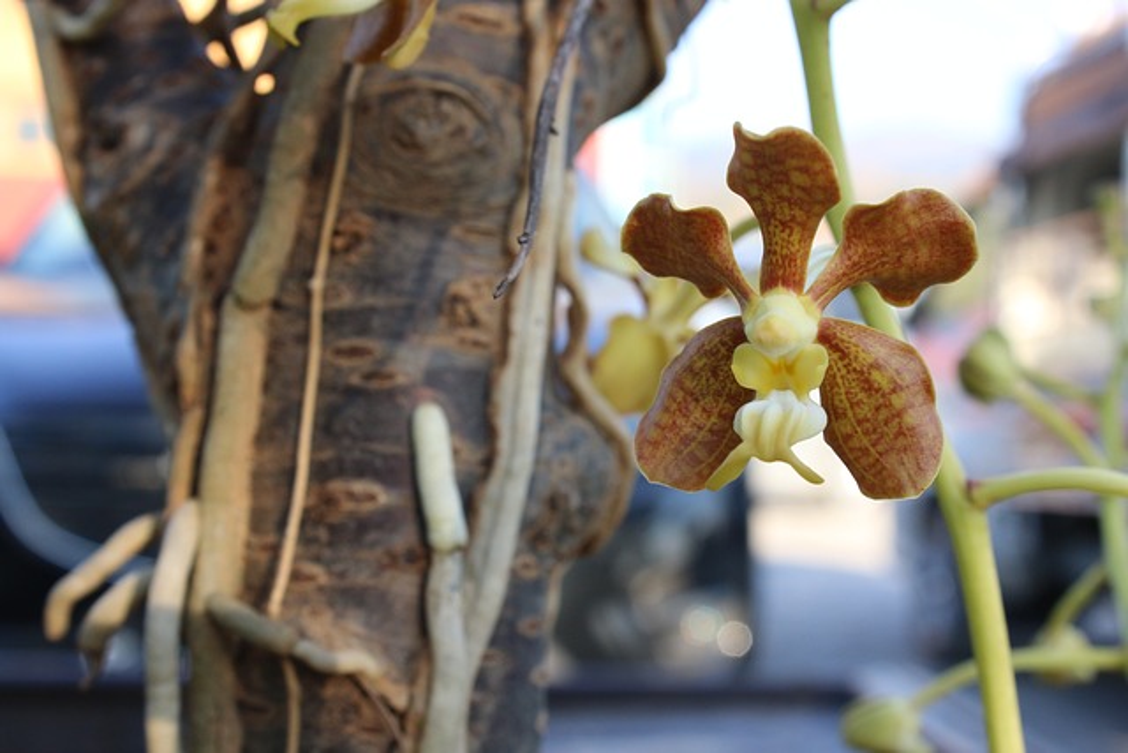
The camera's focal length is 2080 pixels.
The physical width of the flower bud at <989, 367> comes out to 1.0 cm.
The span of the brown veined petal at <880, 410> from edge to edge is 1.4 cm.
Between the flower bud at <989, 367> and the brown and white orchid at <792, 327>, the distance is 12.7 cm.
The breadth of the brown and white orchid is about 3.9 cm.
